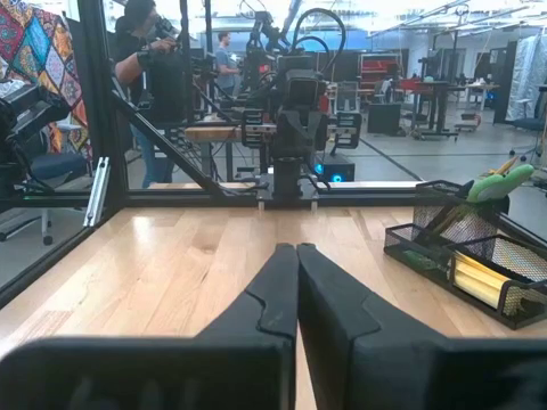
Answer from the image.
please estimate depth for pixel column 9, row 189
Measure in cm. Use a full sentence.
Pixel column 9, row 189 appears at a camera distance of 78.6 centimeters.
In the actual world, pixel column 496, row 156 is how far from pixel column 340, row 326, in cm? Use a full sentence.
Pixel column 340, row 326 lies at a distance from pixel column 496, row 156 of about 498.5 centimeters.
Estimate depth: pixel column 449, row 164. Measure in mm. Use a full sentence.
The z-distance from the camera to pixel column 449, row 164 is 4034 millimeters.
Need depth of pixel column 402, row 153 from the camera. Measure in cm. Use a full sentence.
The depth of pixel column 402, row 153 is 450.5 centimeters.
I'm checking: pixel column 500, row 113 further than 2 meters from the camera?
Yes
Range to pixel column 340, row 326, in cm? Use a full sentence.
Pixel column 340, row 326 has a depth from the camera of 6.8 centimeters.
